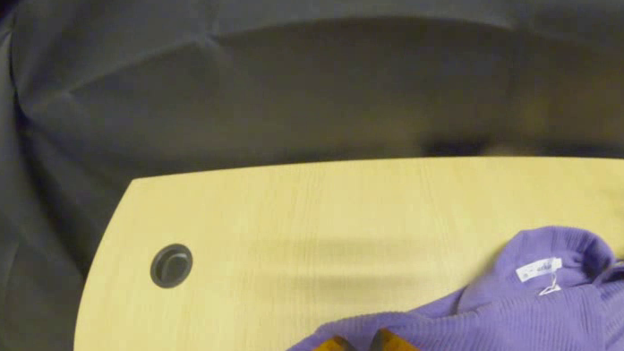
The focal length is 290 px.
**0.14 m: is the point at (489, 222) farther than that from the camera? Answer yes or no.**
yes

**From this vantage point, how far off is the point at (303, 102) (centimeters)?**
34.4 cm

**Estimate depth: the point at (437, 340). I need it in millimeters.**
137 mm

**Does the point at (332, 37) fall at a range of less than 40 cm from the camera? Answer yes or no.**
yes

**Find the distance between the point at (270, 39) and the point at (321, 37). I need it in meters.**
0.055 m

